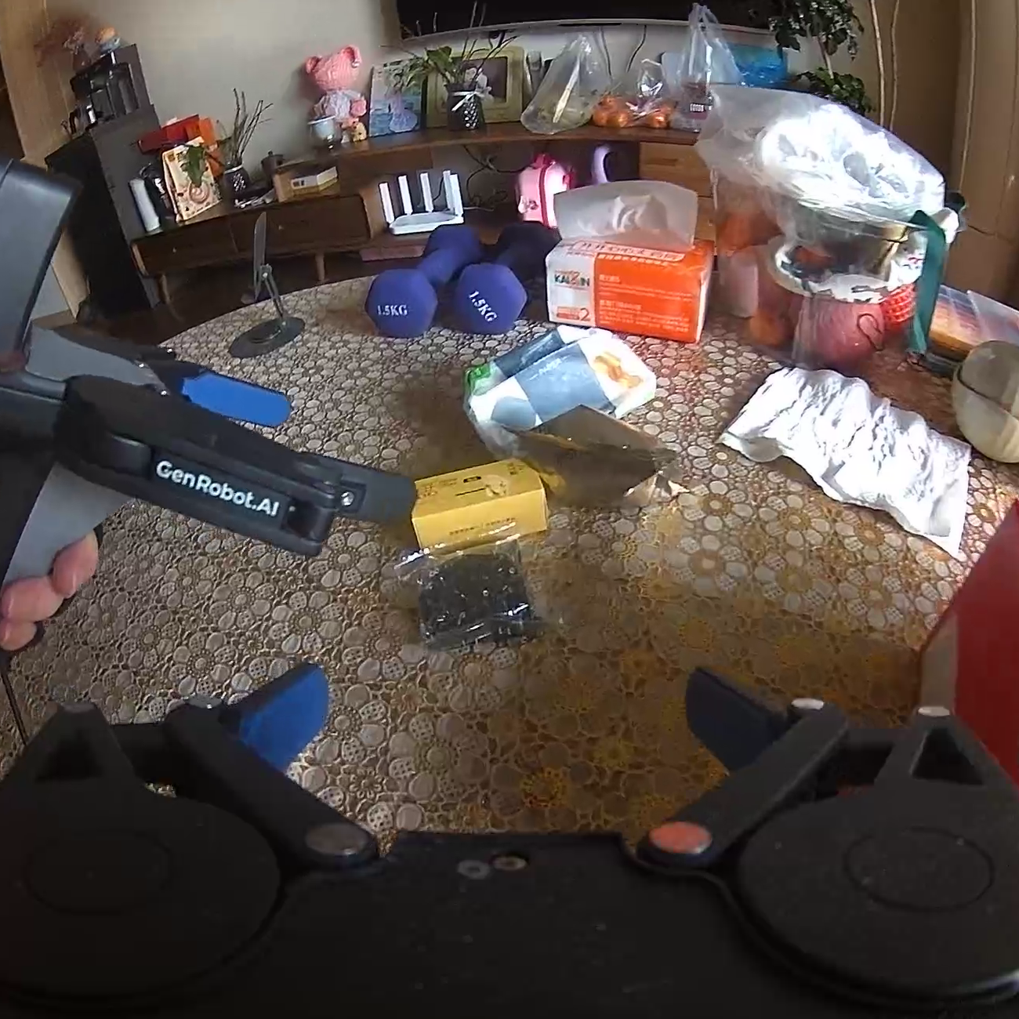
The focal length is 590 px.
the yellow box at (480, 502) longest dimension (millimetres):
72
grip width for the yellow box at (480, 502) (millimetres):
43
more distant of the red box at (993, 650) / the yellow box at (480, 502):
yellow box
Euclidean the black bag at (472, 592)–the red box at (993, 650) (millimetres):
232
